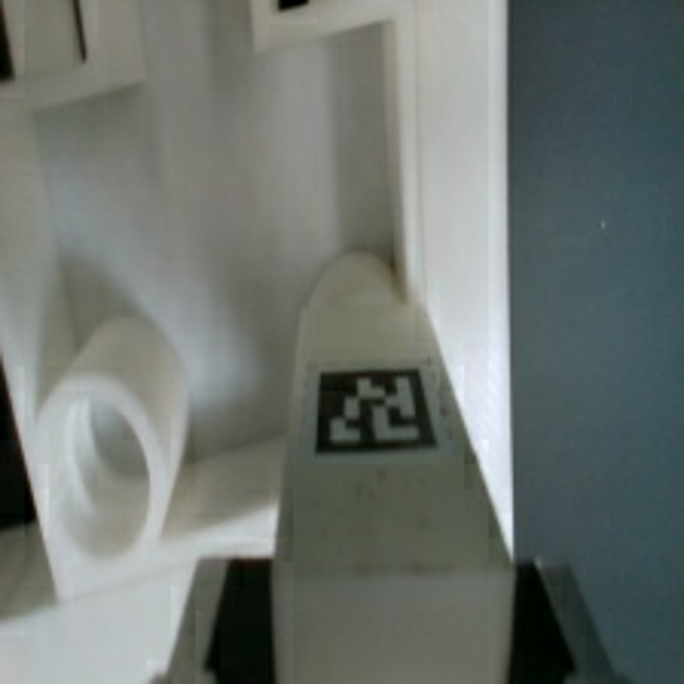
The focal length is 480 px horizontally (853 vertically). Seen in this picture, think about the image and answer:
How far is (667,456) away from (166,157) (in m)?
0.171

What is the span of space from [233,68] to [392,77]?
4.4 centimetres

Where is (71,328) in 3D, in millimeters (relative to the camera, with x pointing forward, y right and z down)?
(140, -80, -1)

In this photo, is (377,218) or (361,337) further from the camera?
(377,218)

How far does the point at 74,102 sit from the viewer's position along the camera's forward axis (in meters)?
0.130

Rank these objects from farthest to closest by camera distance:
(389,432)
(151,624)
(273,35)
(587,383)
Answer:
1. (587,383)
2. (151,624)
3. (273,35)
4. (389,432)

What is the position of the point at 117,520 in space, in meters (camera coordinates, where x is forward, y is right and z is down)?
(0.135, -0.064, 0.029)

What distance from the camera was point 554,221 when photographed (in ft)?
0.484

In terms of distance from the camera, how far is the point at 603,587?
174mm

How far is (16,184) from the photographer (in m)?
0.127

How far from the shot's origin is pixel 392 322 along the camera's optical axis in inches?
4.28

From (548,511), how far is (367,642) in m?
0.123

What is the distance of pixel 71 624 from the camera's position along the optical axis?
12.8cm

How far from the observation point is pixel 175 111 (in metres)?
0.133

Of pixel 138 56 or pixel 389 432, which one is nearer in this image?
pixel 389 432

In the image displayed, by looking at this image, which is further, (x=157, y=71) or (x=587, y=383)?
(x=587, y=383)

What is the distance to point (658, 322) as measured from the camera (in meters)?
0.156

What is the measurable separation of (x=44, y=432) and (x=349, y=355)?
7.9cm

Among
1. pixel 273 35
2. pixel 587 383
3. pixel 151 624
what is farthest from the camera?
pixel 587 383

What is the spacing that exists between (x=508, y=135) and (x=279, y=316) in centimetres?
7.4

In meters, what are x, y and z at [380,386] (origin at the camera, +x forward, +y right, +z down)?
(0.086, 0.006, 0.005)

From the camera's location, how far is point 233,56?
0.431 feet

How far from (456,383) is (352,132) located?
0.049 meters
